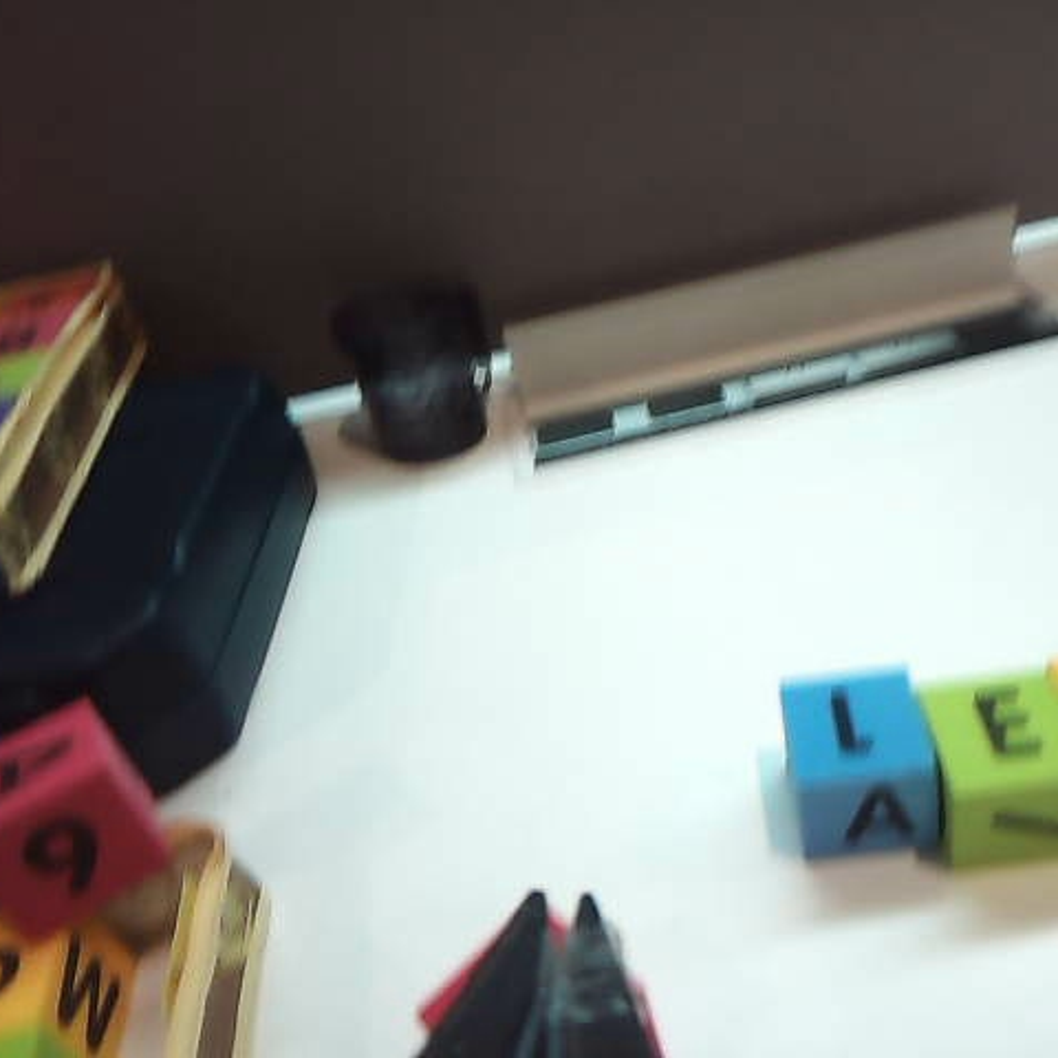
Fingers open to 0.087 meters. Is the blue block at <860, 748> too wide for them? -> No
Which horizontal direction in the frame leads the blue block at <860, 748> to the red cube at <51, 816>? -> left
